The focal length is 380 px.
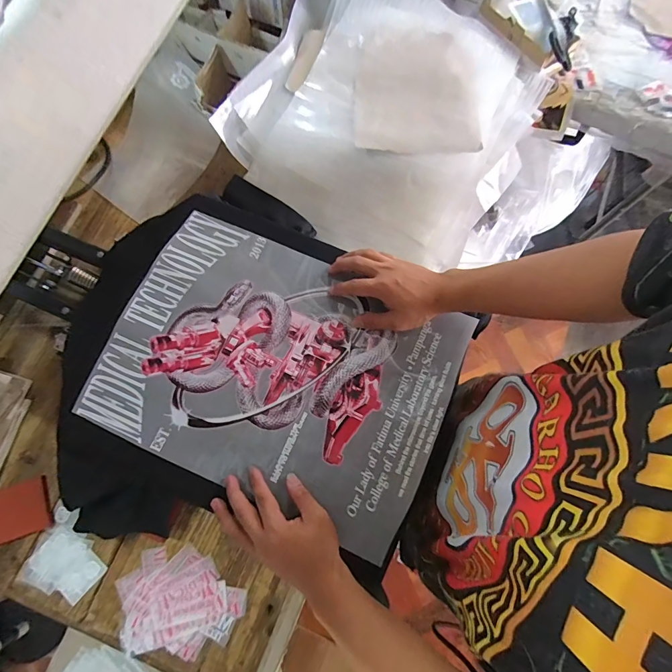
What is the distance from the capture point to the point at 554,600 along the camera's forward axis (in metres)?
0.211

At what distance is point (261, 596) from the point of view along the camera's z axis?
565 millimetres

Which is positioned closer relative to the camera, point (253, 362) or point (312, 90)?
point (253, 362)

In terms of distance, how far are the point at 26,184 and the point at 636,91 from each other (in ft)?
3.534

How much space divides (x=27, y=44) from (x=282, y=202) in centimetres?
52.7

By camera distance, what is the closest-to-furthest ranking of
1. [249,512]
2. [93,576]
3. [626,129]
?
[249,512] < [93,576] < [626,129]

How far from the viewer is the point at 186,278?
53.9 cm

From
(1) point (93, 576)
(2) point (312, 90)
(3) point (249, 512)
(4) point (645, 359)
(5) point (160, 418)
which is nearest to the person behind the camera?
(4) point (645, 359)

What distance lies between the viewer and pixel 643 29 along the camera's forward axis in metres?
0.827

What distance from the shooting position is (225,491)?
0.469 metres

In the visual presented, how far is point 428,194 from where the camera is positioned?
658 millimetres

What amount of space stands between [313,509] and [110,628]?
39.9cm

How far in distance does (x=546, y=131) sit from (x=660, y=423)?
0.789m

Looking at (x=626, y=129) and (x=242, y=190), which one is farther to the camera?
(x=626, y=129)

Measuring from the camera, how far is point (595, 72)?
788 millimetres

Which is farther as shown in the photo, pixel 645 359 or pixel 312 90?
pixel 312 90

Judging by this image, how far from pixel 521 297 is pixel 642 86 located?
73.5 centimetres

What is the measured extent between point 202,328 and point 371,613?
39.2cm

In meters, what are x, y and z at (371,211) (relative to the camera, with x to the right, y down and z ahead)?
(0.062, -0.219, 0.663)

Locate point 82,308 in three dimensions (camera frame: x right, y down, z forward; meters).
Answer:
(-0.395, -0.042, 0.585)

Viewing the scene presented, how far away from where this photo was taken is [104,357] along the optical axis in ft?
1.694

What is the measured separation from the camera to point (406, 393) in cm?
49.9

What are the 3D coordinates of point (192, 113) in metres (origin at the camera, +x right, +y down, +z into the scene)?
(-0.270, -0.417, 0.705)
